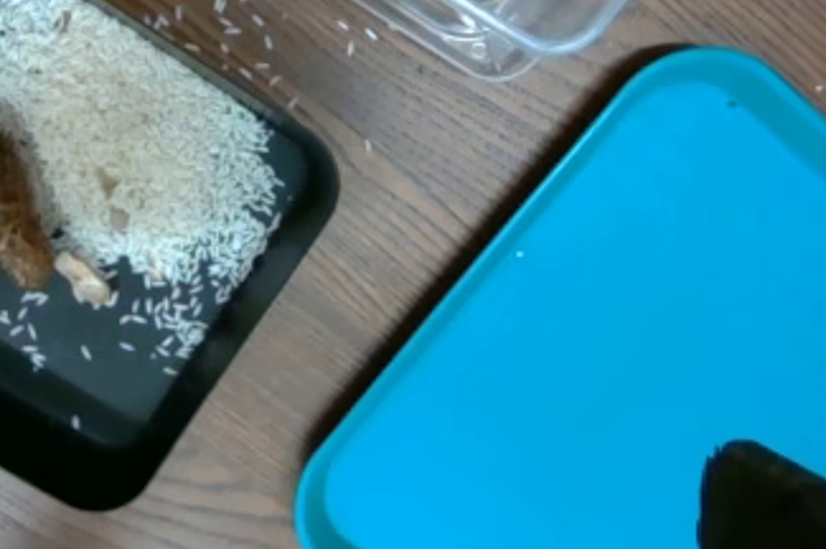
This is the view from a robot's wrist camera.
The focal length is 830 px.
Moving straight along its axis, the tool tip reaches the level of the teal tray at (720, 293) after 253 millimeters.
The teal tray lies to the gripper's right.
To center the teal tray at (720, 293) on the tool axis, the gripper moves 190 millimeters right and 145 millimeters down.
